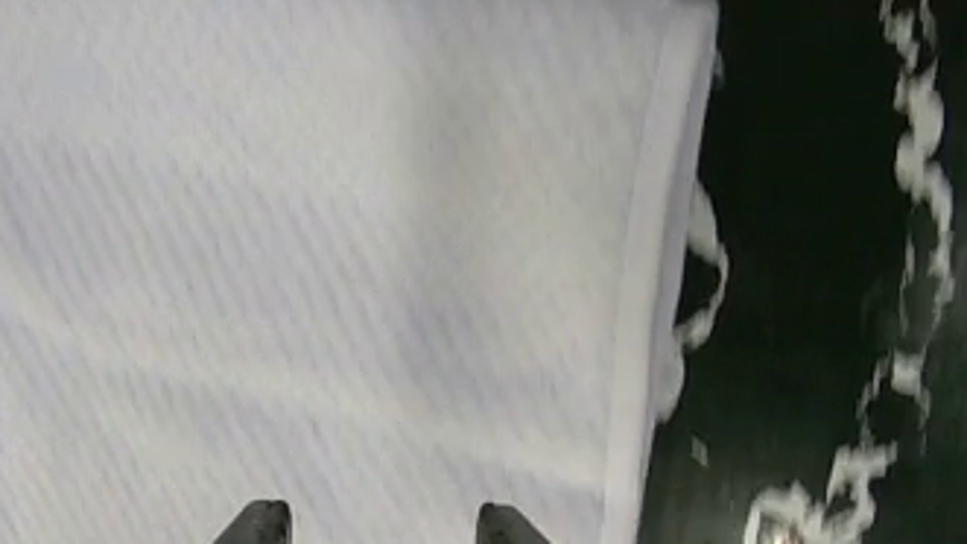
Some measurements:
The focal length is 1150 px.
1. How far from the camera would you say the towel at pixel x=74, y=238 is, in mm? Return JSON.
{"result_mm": 254}
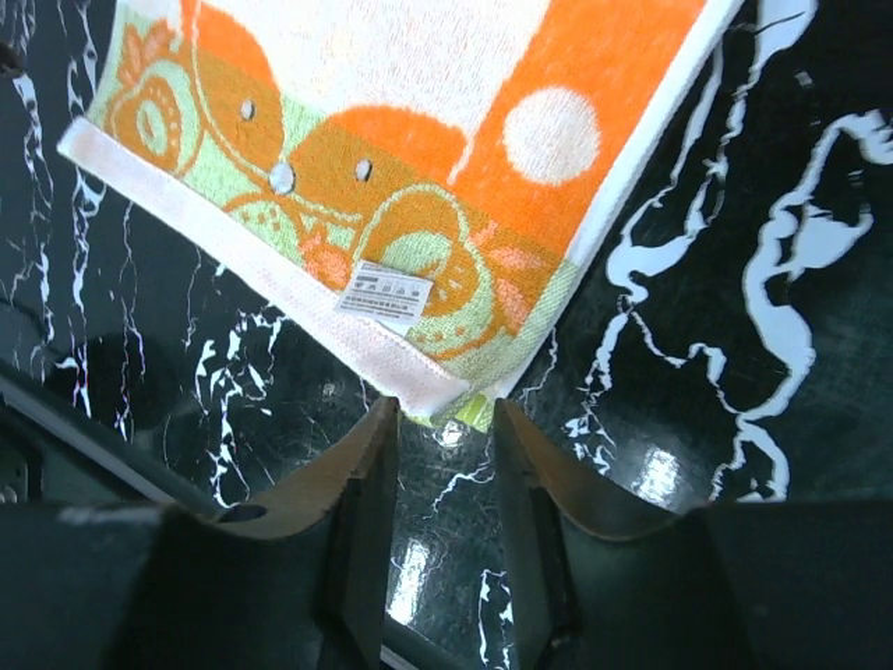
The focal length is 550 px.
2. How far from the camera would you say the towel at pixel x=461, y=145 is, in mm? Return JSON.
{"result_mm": 185}
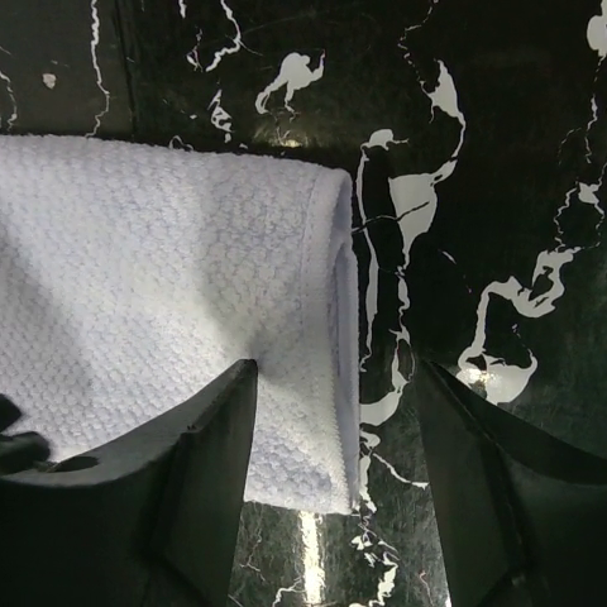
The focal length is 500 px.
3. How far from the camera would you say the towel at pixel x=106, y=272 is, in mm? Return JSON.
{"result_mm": 152}
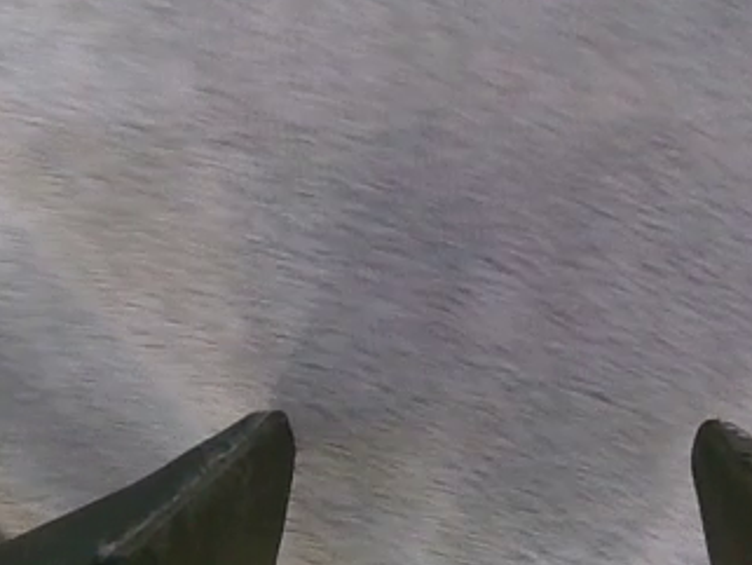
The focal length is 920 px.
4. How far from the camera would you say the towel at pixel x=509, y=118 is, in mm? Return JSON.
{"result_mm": 151}
